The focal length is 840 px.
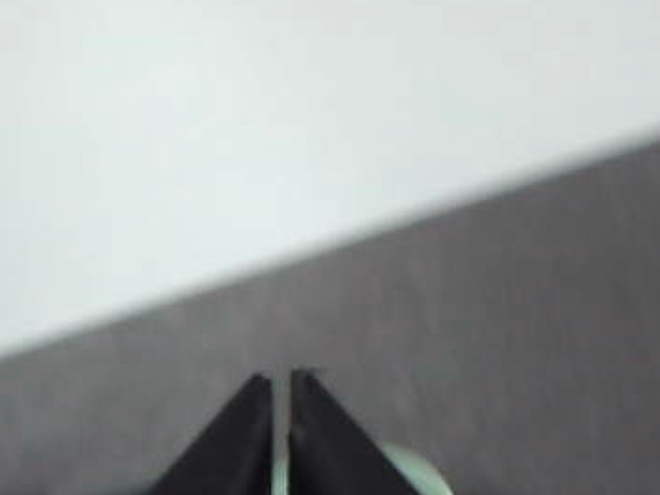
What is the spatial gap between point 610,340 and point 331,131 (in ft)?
1.136

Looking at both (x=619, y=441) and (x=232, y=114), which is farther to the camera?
(x=232, y=114)

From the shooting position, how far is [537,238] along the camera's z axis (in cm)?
64.0

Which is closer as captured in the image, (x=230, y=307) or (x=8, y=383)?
(x=230, y=307)

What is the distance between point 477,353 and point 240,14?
0.369 m

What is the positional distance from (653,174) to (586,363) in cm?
23.5

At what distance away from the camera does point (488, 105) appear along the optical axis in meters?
0.730

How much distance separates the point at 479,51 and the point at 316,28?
0.139 m

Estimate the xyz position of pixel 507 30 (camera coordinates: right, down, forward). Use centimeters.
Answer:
(14.7, -18.0, 70.1)

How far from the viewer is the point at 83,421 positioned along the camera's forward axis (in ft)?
2.190

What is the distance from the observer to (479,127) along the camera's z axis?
740 millimetres

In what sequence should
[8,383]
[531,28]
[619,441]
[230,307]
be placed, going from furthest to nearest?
[8,383], [230,307], [531,28], [619,441]

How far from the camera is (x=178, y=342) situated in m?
0.734

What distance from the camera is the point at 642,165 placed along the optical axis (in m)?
0.678

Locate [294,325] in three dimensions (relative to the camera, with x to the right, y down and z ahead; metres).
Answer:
(-0.028, 0.062, 0.669)

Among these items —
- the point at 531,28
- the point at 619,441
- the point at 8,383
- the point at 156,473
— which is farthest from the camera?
the point at 8,383

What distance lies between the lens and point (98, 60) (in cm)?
75.7

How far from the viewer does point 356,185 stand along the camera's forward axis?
0.778m

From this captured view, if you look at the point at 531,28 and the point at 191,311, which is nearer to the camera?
the point at 531,28

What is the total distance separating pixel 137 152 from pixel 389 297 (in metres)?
0.300

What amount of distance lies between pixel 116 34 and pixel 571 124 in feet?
1.332

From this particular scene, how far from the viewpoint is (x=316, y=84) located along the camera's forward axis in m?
0.742

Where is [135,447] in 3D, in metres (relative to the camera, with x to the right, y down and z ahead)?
(-0.137, 0.140, 0.597)
